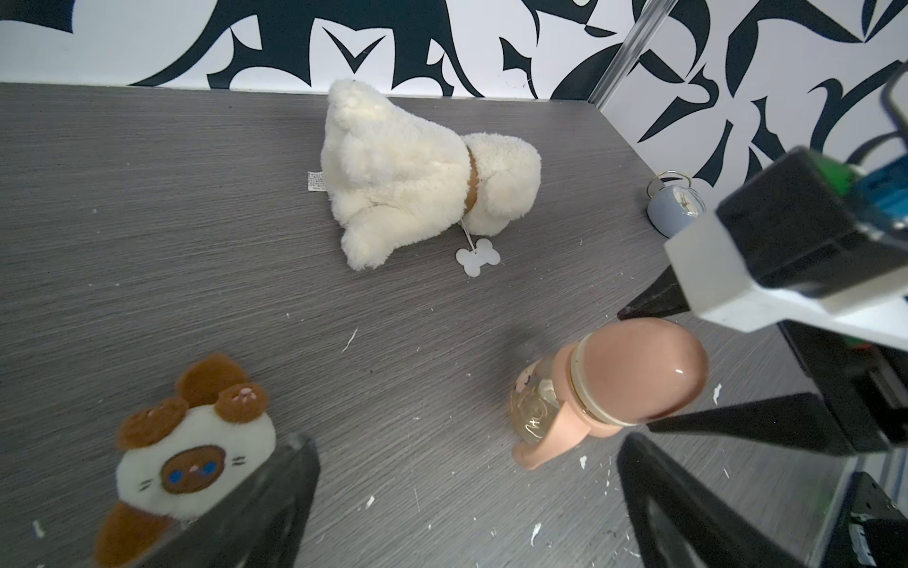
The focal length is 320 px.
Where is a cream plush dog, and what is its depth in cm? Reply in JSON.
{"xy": [411, 176], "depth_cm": 28.4}
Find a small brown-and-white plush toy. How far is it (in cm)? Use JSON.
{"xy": [196, 442], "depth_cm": 18.3}
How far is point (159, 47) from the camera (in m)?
0.351
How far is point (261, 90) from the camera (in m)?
0.431
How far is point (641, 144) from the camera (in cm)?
76.3
